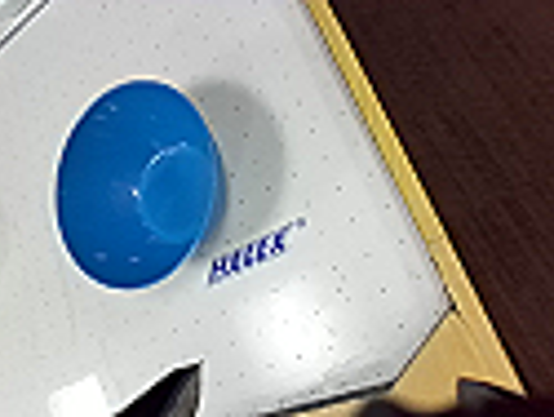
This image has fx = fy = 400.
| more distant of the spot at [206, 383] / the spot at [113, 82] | The spot at [113, 82] |
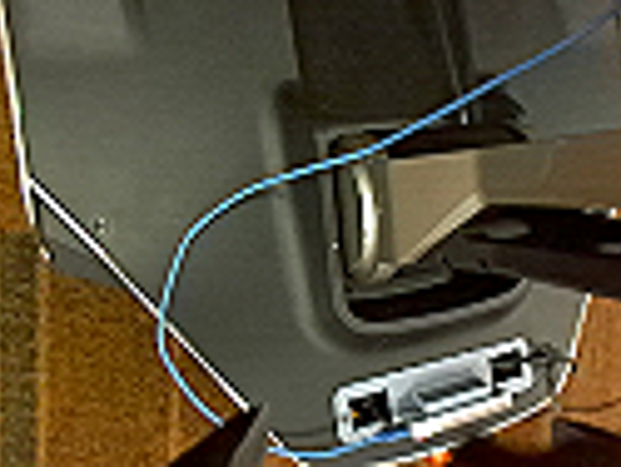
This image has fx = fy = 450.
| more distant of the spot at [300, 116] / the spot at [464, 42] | The spot at [464, 42] |
